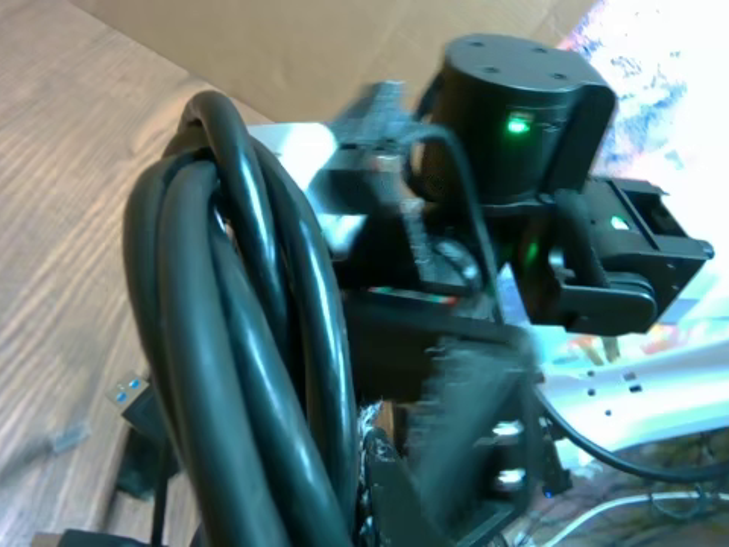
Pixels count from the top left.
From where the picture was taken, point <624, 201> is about 25.3 cm away.
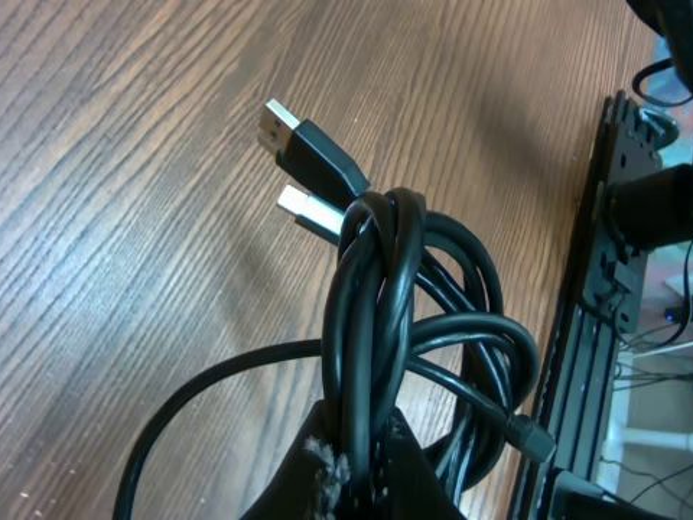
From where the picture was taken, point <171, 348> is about 25.8 cm away.
